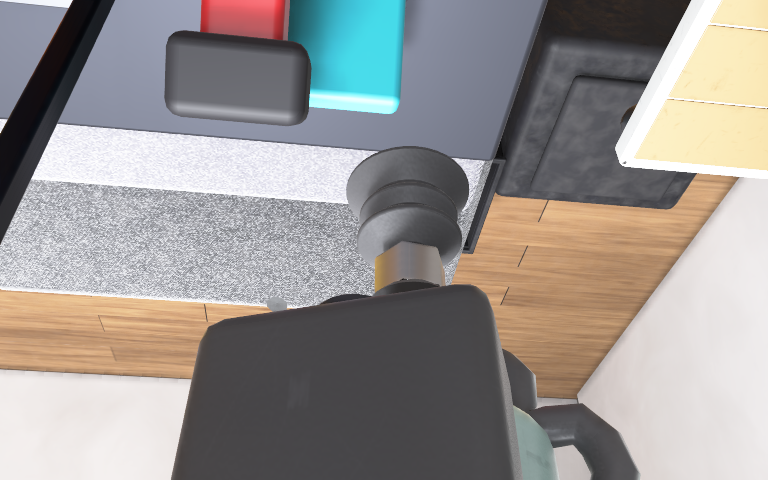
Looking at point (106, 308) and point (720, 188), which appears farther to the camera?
point (106, 308)

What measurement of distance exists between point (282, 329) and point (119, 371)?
132.31 inches

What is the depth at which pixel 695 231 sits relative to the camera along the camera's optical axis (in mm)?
2366

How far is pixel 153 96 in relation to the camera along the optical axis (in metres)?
0.830

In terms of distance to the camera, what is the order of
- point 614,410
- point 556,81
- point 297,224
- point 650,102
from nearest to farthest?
point 650,102 → point 297,224 → point 556,81 → point 614,410

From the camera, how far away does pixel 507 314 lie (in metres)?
2.773

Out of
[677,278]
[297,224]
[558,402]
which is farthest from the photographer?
[558,402]

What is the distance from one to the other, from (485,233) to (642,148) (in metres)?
1.622

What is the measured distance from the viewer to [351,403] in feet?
0.200

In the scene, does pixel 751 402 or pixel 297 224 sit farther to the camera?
pixel 751 402

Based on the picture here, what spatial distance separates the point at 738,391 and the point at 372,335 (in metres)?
2.345

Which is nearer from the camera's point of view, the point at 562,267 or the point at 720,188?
the point at 720,188

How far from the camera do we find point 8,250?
1223 millimetres

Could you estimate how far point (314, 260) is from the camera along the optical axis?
125.0cm

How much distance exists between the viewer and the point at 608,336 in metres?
2.912

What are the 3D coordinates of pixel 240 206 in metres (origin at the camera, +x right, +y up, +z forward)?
(-0.245, 0.057, 1.134)

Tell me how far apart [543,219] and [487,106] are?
1.532m

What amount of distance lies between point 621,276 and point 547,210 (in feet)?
1.717

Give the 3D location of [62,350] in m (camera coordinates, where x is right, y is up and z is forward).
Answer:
(-1.442, -0.496, 2.983)

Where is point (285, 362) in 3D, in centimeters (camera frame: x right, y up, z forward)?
(-1.0, -1.2, 6.6)

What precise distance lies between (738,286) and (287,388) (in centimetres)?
235.1

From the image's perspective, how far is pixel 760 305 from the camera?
6.580 feet

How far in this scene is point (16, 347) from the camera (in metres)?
2.961
